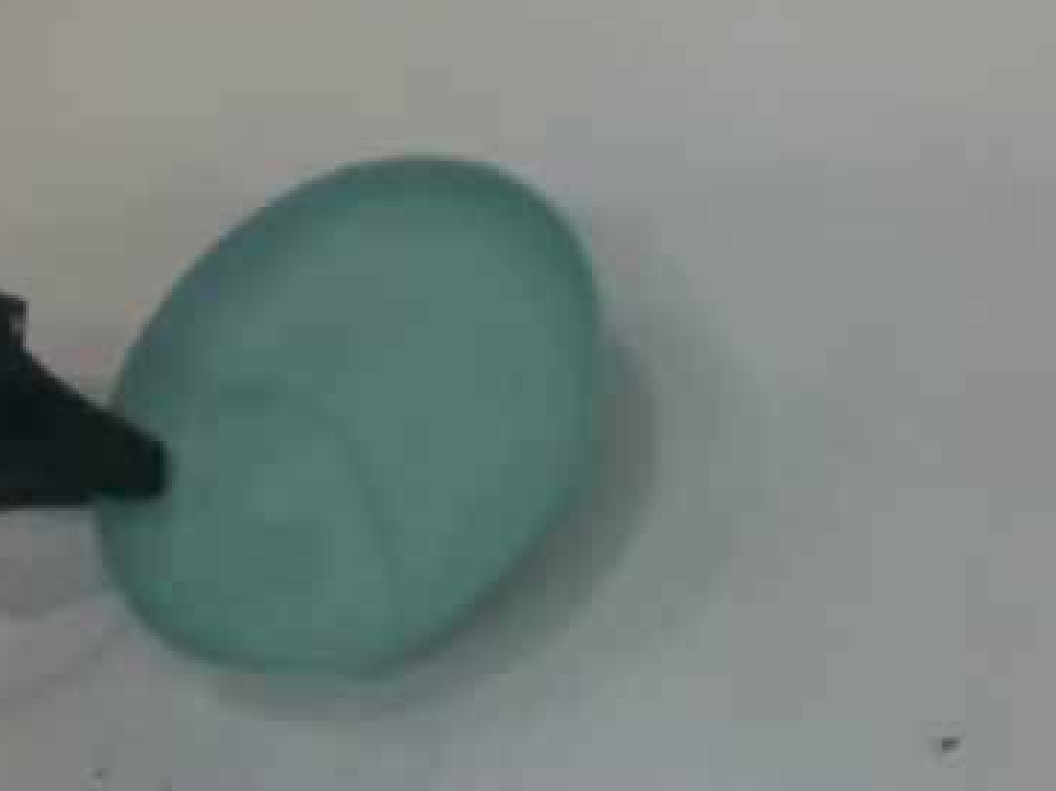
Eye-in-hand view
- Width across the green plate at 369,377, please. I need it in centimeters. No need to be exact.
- 21 centimeters
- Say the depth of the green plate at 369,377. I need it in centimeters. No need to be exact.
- 69 centimeters
